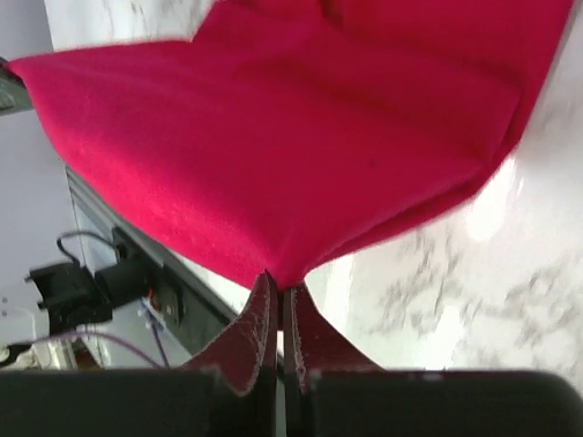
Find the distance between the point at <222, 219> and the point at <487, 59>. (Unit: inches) The direct distance between the point at <222, 219> and the point at <487, 59> works out to 5.8 inches.
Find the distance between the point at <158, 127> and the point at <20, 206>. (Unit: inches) The direct distance between the point at <158, 127> and the point at <20, 206> works out to 29.3 inches.
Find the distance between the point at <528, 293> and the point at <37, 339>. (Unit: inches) The direct distance between the point at <528, 293> and the point at <37, 339> works out to 21.2 inches.
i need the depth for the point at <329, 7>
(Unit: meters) The camera is separated from the point at <329, 7> by 0.266 meters.
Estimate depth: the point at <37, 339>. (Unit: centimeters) The range from the camera to the point at <37, 339> is 53.7 centimeters.
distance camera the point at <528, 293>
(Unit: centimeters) The distance between the lens and the point at <528, 293> is 23.2 centimeters.
